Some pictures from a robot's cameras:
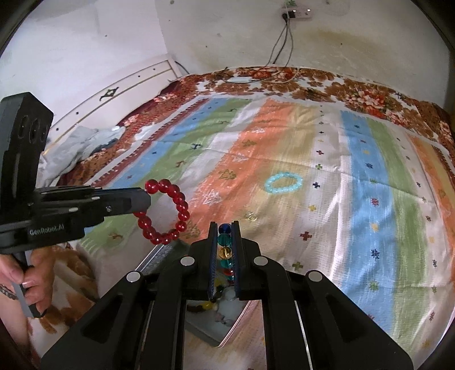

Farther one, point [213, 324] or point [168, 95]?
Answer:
point [168, 95]
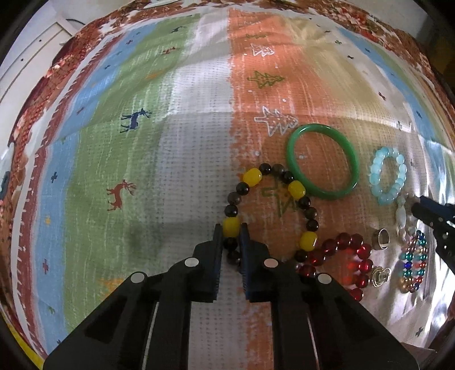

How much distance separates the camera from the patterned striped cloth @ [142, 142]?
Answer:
about 14.4 centimetres
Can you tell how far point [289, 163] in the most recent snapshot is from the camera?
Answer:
about 13.6 centimetres
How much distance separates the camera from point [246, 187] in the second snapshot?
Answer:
about 12.5 centimetres
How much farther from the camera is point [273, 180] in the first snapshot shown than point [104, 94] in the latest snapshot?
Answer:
17.8 centimetres
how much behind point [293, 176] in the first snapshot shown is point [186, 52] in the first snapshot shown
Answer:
about 65.6 centimetres
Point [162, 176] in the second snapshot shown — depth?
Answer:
about 13.2 centimetres
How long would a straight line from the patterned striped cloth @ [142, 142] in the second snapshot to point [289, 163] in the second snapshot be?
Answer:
about 13.1 centimetres
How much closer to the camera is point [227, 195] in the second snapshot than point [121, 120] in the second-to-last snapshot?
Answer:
69.0 centimetres
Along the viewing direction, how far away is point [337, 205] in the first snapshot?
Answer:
about 28.1 centimetres
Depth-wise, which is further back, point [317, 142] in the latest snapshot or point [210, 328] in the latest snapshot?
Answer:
point [317, 142] in the latest snapshot
